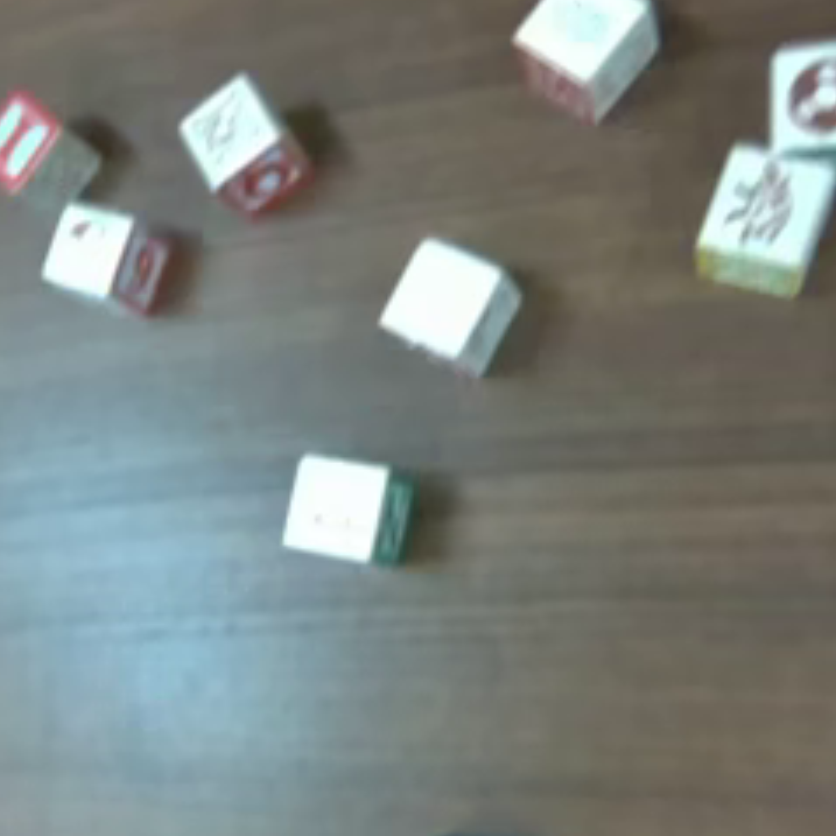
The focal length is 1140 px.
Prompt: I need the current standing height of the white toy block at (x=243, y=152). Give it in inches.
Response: 1.2 inches

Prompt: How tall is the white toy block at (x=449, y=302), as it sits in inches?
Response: 1.2 inches

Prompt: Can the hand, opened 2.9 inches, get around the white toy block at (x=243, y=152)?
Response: yes

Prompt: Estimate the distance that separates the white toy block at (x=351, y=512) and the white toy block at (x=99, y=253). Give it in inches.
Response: 5.4 inches

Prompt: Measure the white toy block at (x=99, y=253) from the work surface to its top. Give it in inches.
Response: 1.1 inches

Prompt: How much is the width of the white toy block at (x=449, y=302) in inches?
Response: 1.5 inches

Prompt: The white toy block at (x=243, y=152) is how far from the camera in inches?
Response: 15.2 inches

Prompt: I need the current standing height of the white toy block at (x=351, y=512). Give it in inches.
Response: 1.2 inches

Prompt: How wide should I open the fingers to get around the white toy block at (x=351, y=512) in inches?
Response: 1.5 inches

